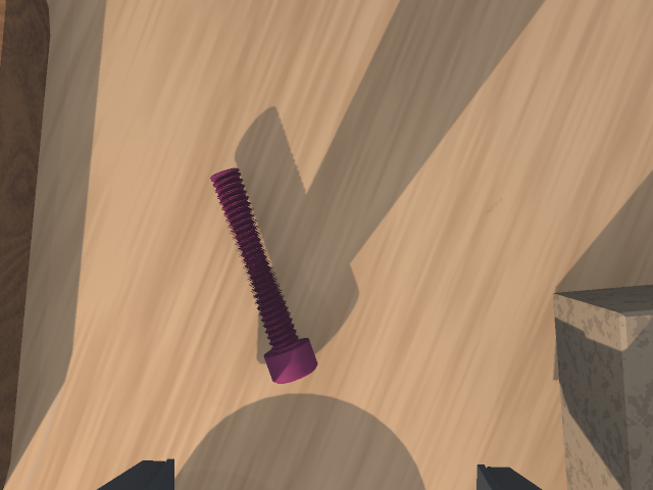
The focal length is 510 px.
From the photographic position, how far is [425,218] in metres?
0.14

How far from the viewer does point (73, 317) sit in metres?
0.14

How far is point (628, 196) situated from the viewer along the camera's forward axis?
0.14 metres

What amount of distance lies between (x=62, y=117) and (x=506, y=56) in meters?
0.12

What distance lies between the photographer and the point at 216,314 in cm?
13.8

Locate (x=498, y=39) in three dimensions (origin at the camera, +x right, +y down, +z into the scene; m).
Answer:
(0.045, -0.054, 0.135)

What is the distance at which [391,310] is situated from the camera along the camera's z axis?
0.14 meters

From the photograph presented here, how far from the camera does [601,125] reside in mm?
135

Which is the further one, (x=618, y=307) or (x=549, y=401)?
(x=549, y=401)

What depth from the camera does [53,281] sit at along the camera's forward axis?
5.45 inches

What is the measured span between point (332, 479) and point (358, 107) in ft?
0.33

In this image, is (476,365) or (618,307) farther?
(476,365)

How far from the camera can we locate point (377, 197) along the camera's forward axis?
136 mm

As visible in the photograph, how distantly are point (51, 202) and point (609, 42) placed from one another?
0.15 m

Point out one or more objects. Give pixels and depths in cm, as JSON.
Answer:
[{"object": "bolt", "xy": [287, 347], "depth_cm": 12.8}]

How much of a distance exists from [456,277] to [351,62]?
6.3 cm

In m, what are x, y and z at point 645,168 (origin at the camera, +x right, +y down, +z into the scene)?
(0.084, -0.020, 0.135)
